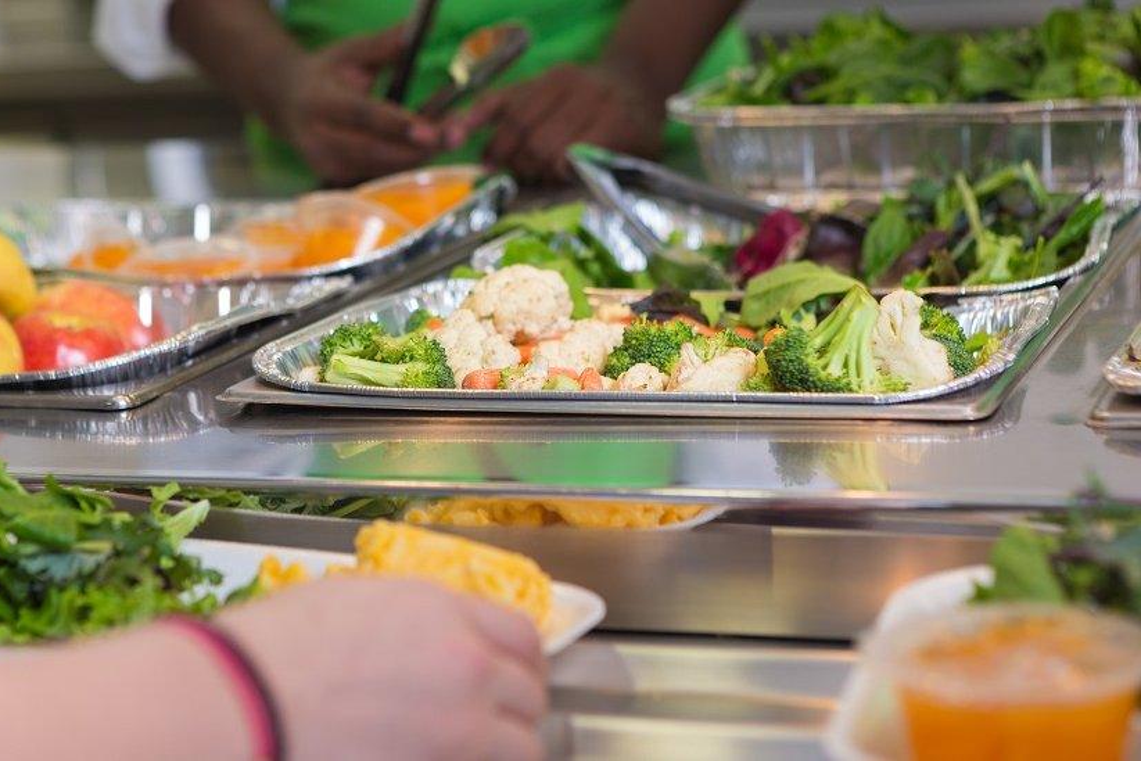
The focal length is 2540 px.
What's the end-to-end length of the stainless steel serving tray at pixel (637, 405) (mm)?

362 mm, roughly.

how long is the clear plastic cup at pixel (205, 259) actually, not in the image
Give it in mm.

100 mm.

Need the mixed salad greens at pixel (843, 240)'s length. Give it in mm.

Approximately 347 mm.

